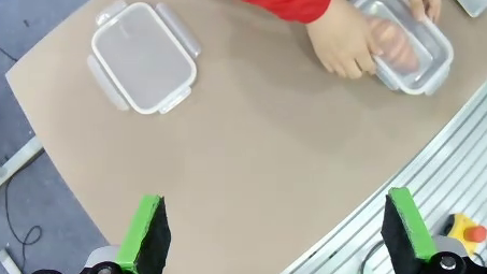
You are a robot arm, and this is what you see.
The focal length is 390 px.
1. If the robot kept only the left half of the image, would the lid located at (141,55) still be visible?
Yes
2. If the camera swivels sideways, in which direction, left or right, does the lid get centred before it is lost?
Left
